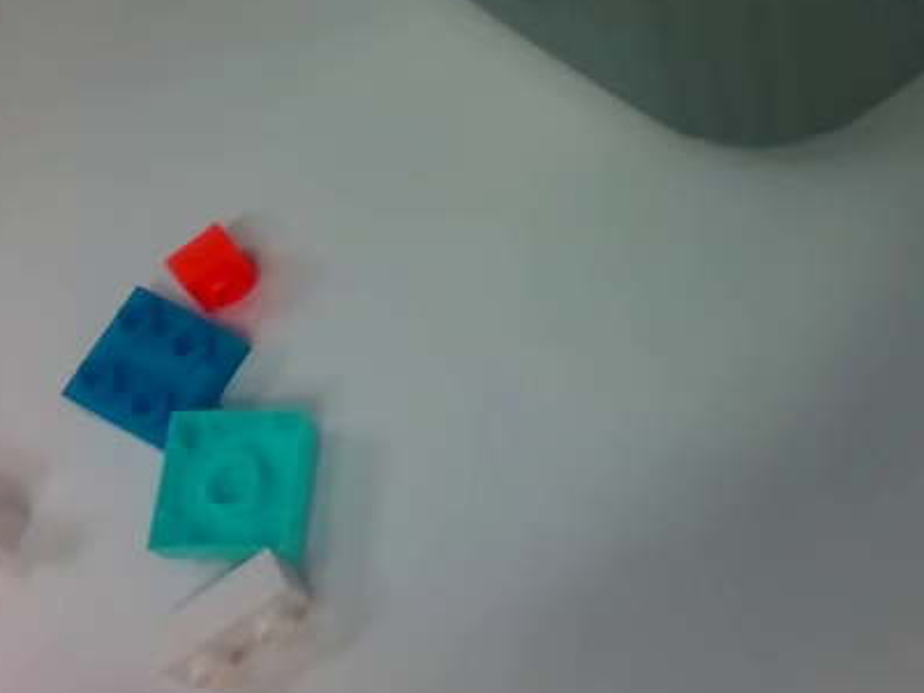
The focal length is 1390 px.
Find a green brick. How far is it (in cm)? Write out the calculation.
Position in the image: (234, 495)
Opposite edges: (161, 479), (314, 488)
Size in the image = √((314 − 161)² + (488 − 479)²) = 153 px
Real size ≈ 3.4 cm
Depth = focal length × real size ÷ size in the image = 1390 × 3.4 ÷ 153 = 30.9 cm
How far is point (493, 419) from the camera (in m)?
0.31
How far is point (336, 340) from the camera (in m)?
0.33
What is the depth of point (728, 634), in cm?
28.0
